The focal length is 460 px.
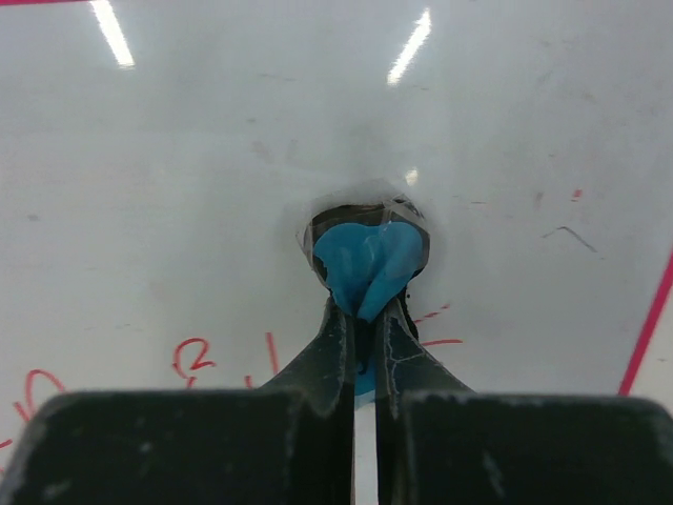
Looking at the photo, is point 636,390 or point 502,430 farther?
point 636,390

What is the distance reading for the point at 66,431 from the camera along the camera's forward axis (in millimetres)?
34

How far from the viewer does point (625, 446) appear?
30 mm

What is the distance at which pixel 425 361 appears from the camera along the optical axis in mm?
90

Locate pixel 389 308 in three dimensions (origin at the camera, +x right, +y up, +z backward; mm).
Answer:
(15, -16, -126)

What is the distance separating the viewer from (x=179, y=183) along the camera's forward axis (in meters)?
0.119

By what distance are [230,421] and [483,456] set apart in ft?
0.060

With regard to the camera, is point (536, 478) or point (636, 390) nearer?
point (536, 478)

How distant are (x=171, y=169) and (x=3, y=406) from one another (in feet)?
0.404

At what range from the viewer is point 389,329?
11.0 cm

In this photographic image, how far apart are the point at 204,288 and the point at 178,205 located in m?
0.023

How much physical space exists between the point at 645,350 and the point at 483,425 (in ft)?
1.222

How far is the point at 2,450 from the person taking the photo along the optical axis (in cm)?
19.0

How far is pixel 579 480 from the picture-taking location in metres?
0.029

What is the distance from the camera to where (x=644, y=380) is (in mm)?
321

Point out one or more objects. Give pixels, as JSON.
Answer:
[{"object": "red strokes", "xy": [191, 359]}, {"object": "blue cloth", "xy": [367, 262]}]

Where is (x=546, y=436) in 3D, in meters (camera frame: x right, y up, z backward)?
(0.015, -0.013, -0.031)

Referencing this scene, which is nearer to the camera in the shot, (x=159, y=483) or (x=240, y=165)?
(x=159, y=483)
